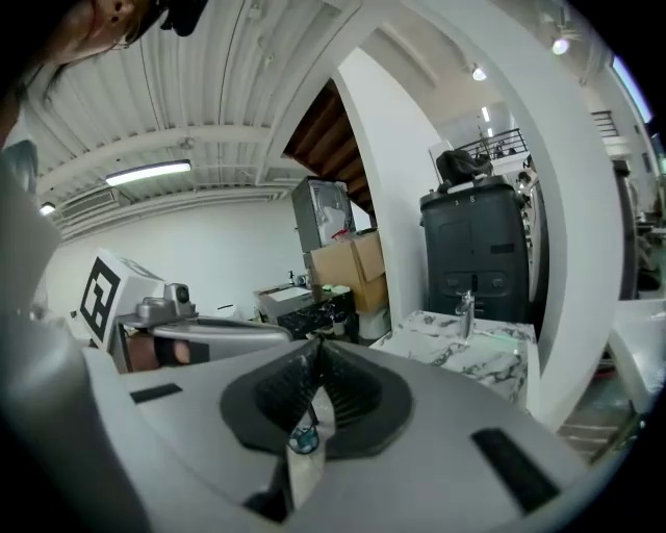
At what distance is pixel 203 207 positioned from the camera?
2.471 metres

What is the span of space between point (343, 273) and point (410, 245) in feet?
1.669

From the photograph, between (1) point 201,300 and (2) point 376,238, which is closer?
(2) point 376,238

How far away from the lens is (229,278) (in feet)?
8.950

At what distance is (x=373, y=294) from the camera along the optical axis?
0.976 metres

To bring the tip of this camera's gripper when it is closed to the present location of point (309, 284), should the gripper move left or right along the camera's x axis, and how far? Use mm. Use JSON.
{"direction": "left", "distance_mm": 138}

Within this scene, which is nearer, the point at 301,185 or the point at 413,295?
the point at 413,295

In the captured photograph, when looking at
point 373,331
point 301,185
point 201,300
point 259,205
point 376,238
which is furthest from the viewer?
point 259,205

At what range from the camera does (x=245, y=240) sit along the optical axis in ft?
9.606

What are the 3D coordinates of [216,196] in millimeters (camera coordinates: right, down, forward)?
(-1979, -1257, 2382)

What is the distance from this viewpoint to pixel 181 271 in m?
2.239

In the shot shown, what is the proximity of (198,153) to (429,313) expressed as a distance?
2998mm

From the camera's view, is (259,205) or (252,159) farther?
(259,205)

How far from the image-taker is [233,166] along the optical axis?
196.9cm

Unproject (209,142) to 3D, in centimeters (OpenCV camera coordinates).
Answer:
(-153.2, -162.8, 145.6)

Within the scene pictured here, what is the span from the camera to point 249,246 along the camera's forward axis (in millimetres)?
2964

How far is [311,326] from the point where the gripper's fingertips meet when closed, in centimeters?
77.0

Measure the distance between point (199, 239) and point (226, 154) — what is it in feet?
5.233

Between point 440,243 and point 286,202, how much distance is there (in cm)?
340.3

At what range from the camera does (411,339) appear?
0.535m

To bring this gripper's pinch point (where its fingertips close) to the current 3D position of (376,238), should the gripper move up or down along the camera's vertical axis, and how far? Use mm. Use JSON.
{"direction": "up", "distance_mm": 222}

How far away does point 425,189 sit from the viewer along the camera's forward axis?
1.254 meters

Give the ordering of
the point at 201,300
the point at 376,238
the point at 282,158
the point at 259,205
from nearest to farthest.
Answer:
the point at 376,238 < the point at 282,158 < the point at 201,300 < the point at 259,205

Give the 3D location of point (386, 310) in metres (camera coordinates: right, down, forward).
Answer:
(0.555, 0.416, 1.342)

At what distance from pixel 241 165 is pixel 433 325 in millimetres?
2969

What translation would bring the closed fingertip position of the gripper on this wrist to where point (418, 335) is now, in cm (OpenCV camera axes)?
(35.6, 21.2, 40.1)

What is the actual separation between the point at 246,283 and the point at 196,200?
1830 mm
